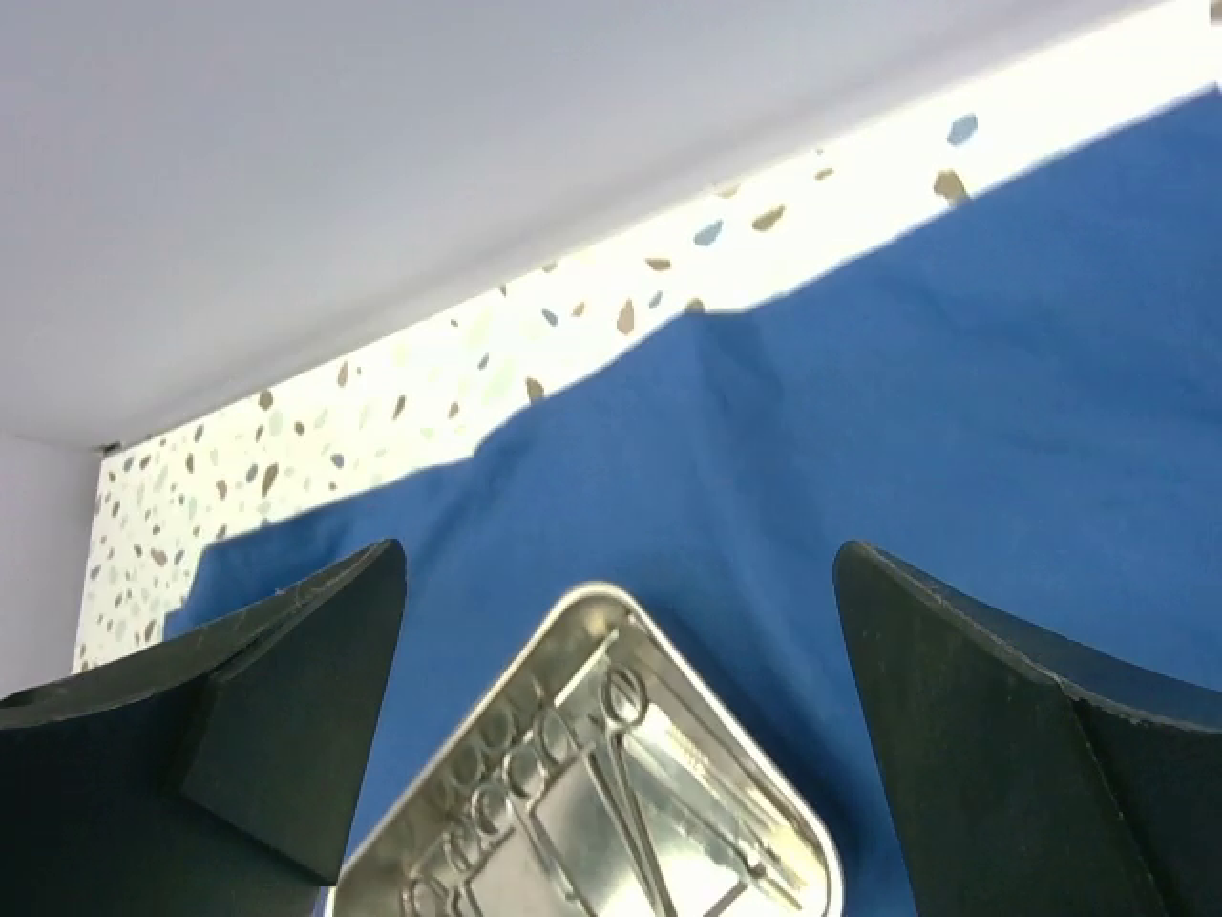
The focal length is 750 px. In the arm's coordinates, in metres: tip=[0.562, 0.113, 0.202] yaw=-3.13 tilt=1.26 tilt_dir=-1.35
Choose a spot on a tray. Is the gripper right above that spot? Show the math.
Tray: at (600, 788)
Spot straight below the gripper: (871, 633)
Gap right in the picture ≈ -0.129 m
Gap up in the picture ≈ -0.061 m
Picture right, in the arm's axes = (cos(yaw), sin(yaw)) = (cos(-3.13), sin(-3.13)) = (-1.000, -0.012)
Picture up, in the arm's axes = (-sin(yaw), cos(yaw)) = (0.012, -1.000)
Move = gap right × picture right + gap up × picture up = -0.129 × (-1.000, -0.012) + (-0.061) × (0.012, -1.000) = (0.128, 0.063) m
Target = tip + move = (0.562, 0.113) + (0.128, 0.063) = (0.690, 0.176) m
Length of the move = √(0.128² + 0.063²) = 0.143 m
Lined up (within 0.02 m)? 0.143 ≥ 0.02, so no
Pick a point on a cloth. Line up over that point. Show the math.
Cloth: at (986, 402)
Spot straight below the gripper: (871, 633)
Gap right in the picture ≈ 0.053 m
Gap up in the picture ≈ 0.081 m
Picture right, in the arm's axes = (cos(yaw), sin(yaw)) = (cos(-3.13), sin(-3.13)) = (-1.000, -0.012)
Picture up, in the arm's axes = (-sin(yaw), cos(yaw)) = (0.012, -1.000)
Move = gap right × picture right + gap up × picture up = 0.053 × (-1.000, -0.012) + 0.081 × (0.012, -1.000) = (-0.052, -0.082) m
Target = tip + move = (0.562, 0.113) + (-0.052, -0.082) = (0.510, 0.031) m
Length of the move = √((-0.052)² + (-0.082)²) = 0.097 m
Already lined up (within 0.02 m)? 0.097 ≥ 0.02, so no
